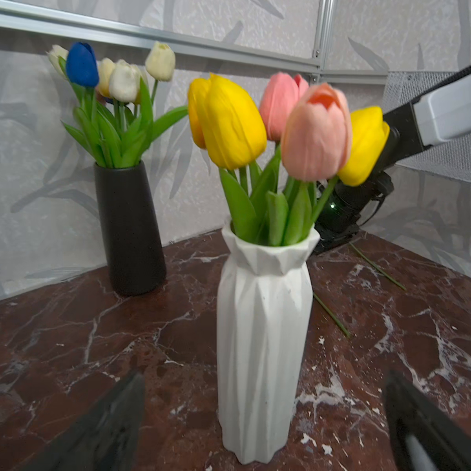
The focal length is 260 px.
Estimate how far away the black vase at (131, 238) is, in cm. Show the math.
Actual size ≈ 20.5 cm
Endpoints: (120, 168), (141, 293)
Size in pixels = √((141 − 120)² + (293 − 168)²) = 127 px
Depth = focal length × actual size / size in pixels = 260 × 20.5 / 127 = 42.0 cm
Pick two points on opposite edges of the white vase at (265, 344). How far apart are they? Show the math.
Actual size ≈ 7.4 cm
Endpoints: (216, 341), (304, 347)
Size in pixels = √((304 − 216)² + (347 − 341)²) = 88 px
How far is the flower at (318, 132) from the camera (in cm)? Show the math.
Actual size ≈ 3.3 cm
Endpoints: (286, 124), (351, 141)
Size in pixels = √((351 − 286)² + (141 − 124)²) = 67 px
Depth = focal length × actual size / size in pixels = 260 × 3.3 / 67 = 12.8 cm
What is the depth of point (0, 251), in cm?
45.7
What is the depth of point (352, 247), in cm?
67.5
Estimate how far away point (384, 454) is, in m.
0.29
